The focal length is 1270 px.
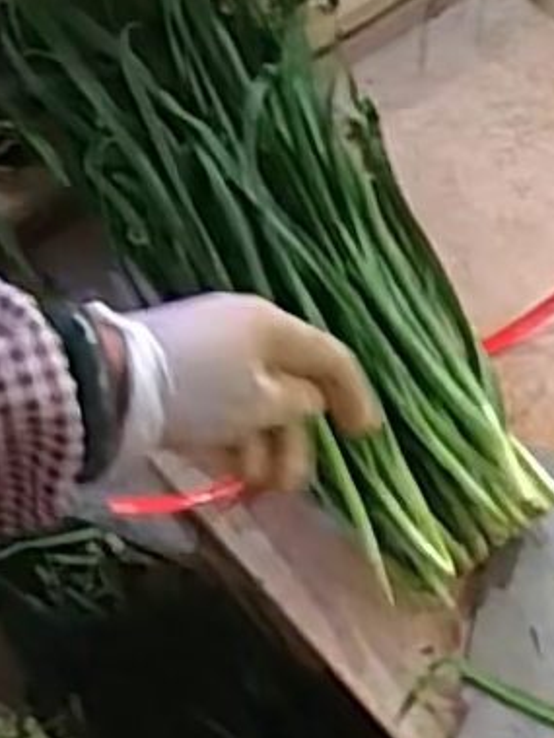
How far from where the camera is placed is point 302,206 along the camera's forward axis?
2.448 feet

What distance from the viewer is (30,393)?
1.498ft

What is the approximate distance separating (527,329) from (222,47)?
0.249m

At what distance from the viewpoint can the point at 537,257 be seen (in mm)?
761

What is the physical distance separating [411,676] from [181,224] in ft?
0.948

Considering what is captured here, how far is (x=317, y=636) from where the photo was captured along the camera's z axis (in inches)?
26.37

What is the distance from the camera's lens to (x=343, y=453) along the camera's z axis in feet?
2.198

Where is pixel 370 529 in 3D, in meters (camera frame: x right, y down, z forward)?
(0.050, 0.086, 0.675)

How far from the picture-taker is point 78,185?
77.0 cm

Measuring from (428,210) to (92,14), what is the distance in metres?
0.235

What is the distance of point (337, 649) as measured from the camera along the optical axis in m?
0.665

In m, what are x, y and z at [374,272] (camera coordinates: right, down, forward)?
(0.056, -0.055, 0.732)

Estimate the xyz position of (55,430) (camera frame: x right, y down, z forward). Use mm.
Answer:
(-80, 22, 468)

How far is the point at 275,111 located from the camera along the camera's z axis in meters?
0.767

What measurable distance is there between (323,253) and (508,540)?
0.193 m

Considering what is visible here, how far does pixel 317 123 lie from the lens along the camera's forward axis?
77.5 cm

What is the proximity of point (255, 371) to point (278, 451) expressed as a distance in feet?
0.230
